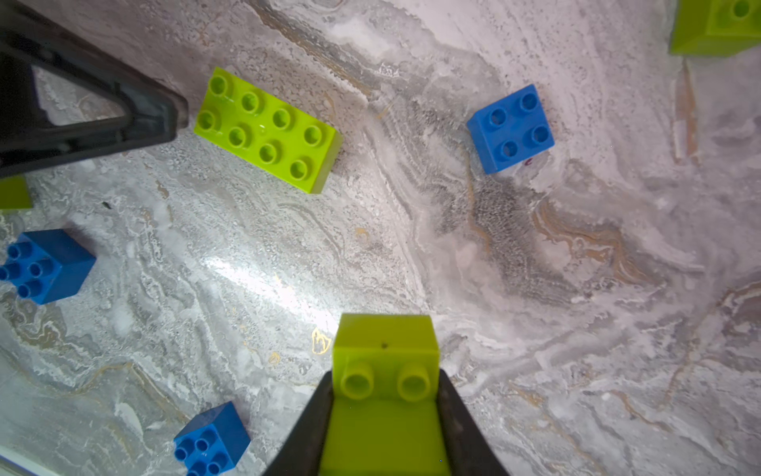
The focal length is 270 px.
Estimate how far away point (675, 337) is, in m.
0.164
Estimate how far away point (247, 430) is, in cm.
19.1
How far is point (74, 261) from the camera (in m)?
0.173
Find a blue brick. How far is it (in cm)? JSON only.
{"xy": [511, 133], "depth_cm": 13.9}
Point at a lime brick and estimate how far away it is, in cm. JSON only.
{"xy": [384, 437], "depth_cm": 6.8}
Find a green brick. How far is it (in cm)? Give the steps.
Position in the image: (244, 121)
Opposite edges: (251, 163), (283, 101)
Span in pixels = √((283 - 251)² + (163 - 101)²) = 70 px
Actual span ≈ 3.1 cm
Depth = focal length · actual span / span in pixels = 270 · 3.1 / 70 = 12.0 cm
